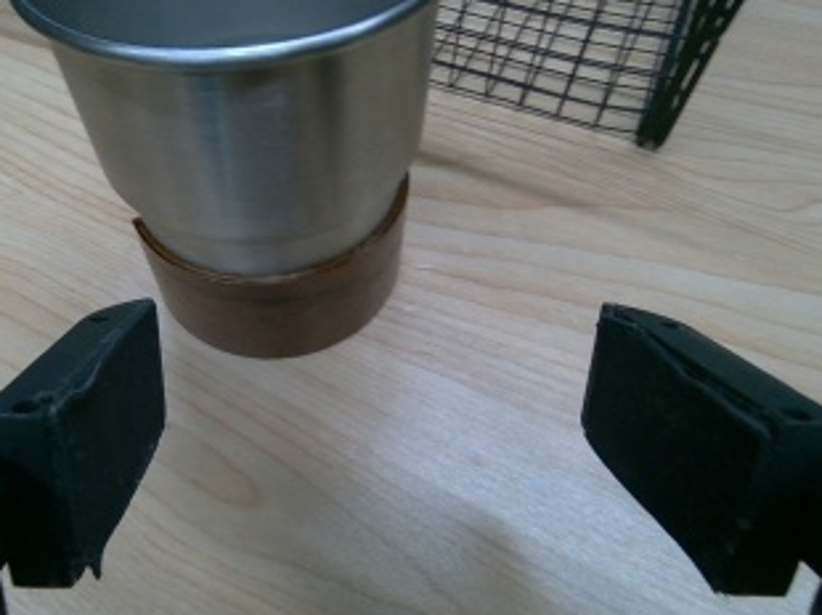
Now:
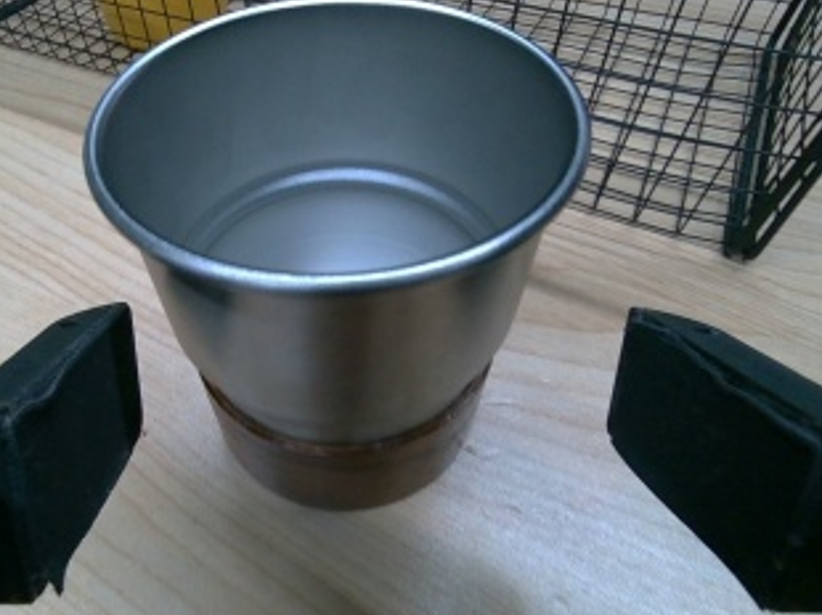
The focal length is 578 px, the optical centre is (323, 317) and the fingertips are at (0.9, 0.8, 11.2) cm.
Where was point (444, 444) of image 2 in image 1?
[363, 284]
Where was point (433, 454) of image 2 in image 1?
[360, 291]
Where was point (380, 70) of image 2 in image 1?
out of view
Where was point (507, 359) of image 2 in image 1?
[429, 231]
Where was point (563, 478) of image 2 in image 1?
[475, 327]
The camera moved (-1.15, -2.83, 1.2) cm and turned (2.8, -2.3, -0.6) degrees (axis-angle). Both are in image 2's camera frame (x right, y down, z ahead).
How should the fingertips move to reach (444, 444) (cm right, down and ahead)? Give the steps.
Match in image 1: (363, 284)
Lens distortion: small
Corrected for the turn = (363, 284) rotated by (-2.8, 2.3, 0.6) degrees = (387, 313)
Parallax in y = 313 - 444 = -131 px
Pixels from centre = 313 - 317 = -4 px
Depth = (focal length * move down - pixels from centre * move ahead) / parallax = (578 * (-2.83) - (-4) * 1.2) / (-131) = (-1635.74 - (-4.8)) / (-131) = -1630.94 / (-131) = 12.4 cm
Right of the camera = (x - centre x) * depth / focal length = (444 - 323) * 12.4 / 578 = 2.6 cm
Down from the camera = (y - centre y) * depth / focal length = (444 - 317) * 12.4 / 578 = 2.7 cm
From the fingertips = (right, down, depth) - fingertips = (2.6, 2.7, 12.4) - (0.9, 0.8, 11.2) = (1.7, 1.9, 1.2) cm
Between the fingers? no
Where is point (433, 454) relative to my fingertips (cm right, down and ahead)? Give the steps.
Match in image 1: (360, 291)
Lens distortion: small
Corrected for the turn = (360, 291) rotated by (-2.8, 2.3, 0.6) degrees = (383, 320)
Parallax in y = 320 - 454 = -134 px
Pixels from centre = 320 - 317 = 3 px
Depth = (focal length * move down - pixels from centre * move ahead) / parallax = (578 * (-2.83) - 3 * 1.2) / (-134) = (-1635.74 - 3.6) / (-134) = -1639.34 / (-134) = 12.2 cm
Right of the camera = (x - centre x) * depth / focal length = (433 - 323) * 12.2 / 578 = 2.3 cm
Down from the camera = (y - centre y) * depth / focal length = (454 - 317) * 12.2 / 578 = 2.9 cm
From the fingertips = (right, down, depth) - fingertips = (2.3, 2.9, 12.2) - (0.9, 0.8, 11.2) = (1.4, 2.1, 1.0) cm
Between the fingers? no
